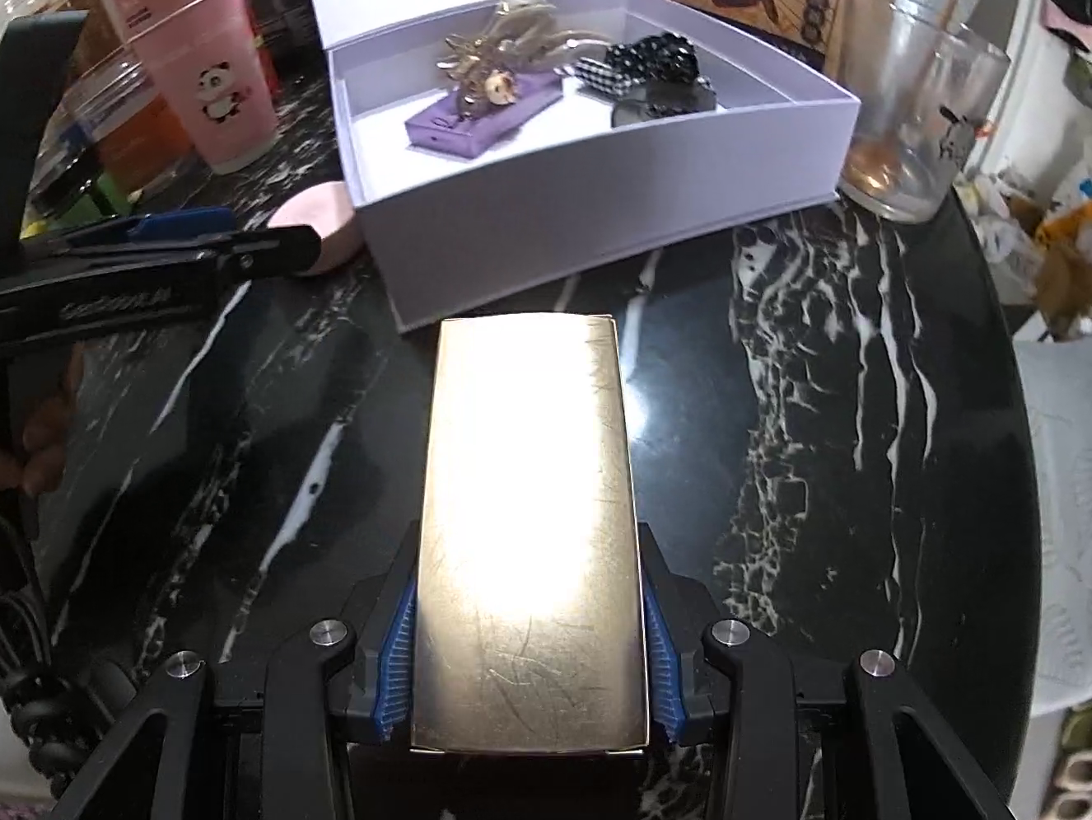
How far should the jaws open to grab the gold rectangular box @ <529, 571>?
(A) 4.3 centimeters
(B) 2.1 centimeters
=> (A)
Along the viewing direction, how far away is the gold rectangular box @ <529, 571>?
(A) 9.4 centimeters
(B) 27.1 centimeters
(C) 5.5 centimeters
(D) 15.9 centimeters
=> (A)
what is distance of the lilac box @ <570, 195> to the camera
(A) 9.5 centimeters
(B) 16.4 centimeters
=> (B)
